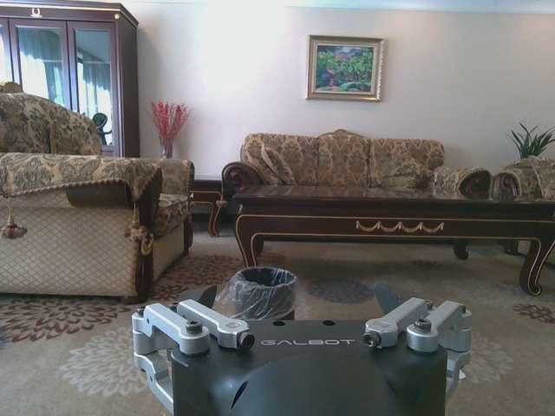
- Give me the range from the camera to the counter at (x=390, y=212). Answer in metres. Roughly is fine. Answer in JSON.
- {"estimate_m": 1.72}
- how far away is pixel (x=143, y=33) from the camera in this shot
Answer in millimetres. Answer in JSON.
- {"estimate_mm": 3544}
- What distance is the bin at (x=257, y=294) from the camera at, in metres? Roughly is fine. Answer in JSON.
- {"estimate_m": 1.13}
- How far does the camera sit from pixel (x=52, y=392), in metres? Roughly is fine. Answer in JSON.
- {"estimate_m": 0.97}
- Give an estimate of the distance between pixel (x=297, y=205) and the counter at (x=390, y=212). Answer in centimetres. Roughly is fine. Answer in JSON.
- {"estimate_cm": 47}
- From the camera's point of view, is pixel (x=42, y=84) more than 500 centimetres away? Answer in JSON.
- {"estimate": false}
